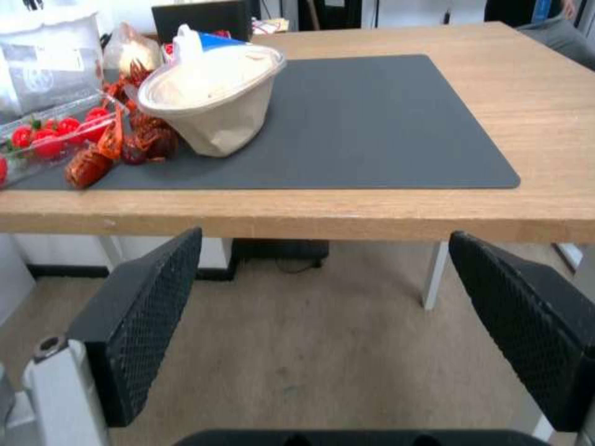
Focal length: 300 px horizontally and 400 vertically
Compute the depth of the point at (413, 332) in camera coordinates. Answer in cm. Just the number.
104.6
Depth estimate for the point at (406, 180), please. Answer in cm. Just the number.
28.8
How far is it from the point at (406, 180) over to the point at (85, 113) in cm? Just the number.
46.0
